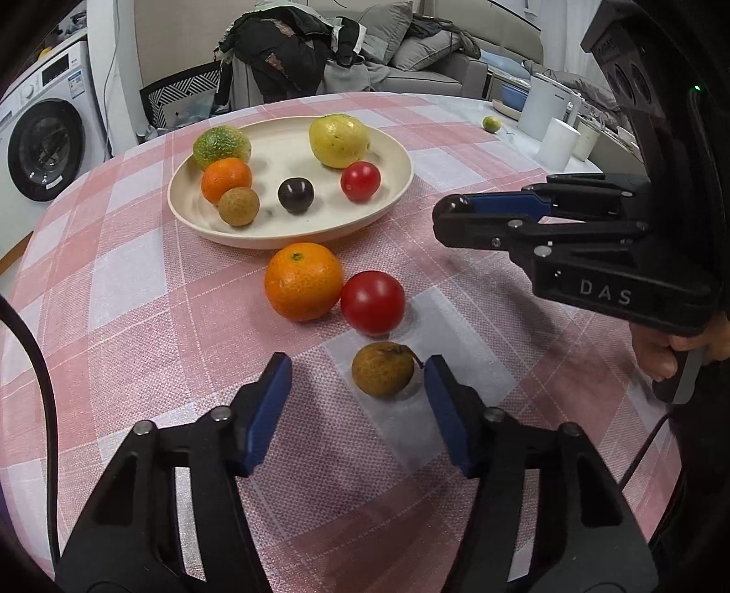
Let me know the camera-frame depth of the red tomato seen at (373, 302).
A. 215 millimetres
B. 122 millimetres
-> B
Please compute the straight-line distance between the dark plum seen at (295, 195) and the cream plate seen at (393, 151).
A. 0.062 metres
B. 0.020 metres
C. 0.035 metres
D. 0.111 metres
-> D
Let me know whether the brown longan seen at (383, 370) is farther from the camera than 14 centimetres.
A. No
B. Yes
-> A
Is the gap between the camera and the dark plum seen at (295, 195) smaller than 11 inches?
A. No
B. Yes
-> B
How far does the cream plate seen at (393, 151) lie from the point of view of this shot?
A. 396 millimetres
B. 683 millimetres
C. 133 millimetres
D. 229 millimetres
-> D
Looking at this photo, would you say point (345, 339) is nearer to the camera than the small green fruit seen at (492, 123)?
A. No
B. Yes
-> B
